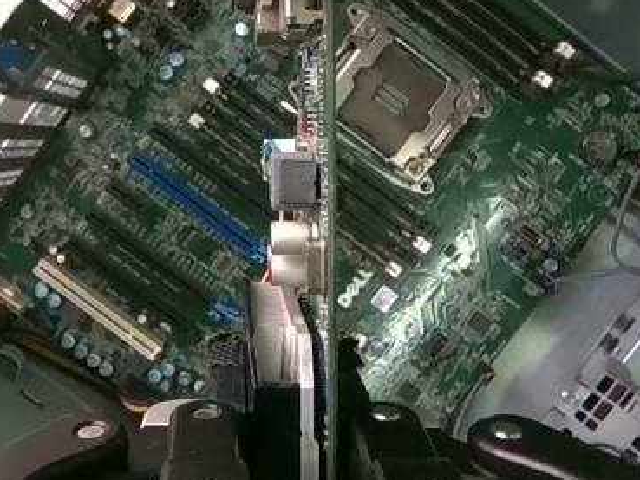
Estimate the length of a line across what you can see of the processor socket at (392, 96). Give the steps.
Real size ≈ 6.4 cm
Edges: (358, 143), (424, 54)
Apparent size = √((424 − 358)² + (143 − 54)²) = 111 px
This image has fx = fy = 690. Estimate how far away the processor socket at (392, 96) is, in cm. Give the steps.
Distance from the camera = focal length × real size ÷ apparent size = 690 × 6.4 ÷ 111 = 39.8 cm
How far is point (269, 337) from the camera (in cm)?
13.3
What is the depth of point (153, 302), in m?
0.396
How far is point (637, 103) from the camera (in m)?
0.397
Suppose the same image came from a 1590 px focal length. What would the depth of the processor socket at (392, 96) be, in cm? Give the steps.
Distance from the camera = focal length × real size ÷ apparent size = 1590 × 6.4 ÷ 111 = 91.7 cm
